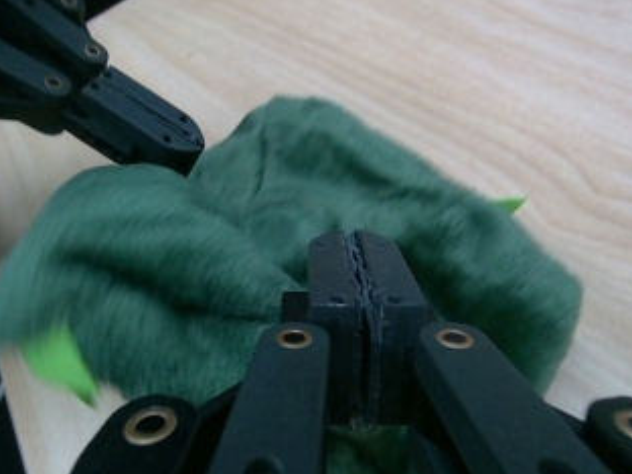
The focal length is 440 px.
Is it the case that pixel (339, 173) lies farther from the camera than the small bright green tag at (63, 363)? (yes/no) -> Yes
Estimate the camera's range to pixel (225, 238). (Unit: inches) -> 4.1
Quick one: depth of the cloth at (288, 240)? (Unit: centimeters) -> 13.6
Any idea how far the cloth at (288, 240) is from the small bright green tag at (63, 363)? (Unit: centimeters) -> 6.8
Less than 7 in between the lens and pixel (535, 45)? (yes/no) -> No
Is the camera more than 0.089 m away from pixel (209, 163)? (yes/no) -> Yes
